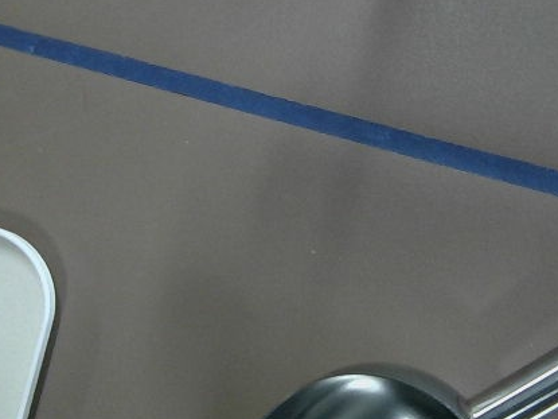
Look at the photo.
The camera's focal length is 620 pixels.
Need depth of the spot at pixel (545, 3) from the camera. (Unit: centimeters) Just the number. 25.3
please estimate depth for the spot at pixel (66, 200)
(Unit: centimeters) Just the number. 29.6
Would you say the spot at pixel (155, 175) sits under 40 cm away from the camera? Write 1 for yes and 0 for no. 1
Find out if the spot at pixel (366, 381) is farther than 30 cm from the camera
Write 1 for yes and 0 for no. 0
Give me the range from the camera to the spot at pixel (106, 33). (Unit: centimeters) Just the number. 29.3
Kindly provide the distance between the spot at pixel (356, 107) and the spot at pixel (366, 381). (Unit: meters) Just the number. 0.116
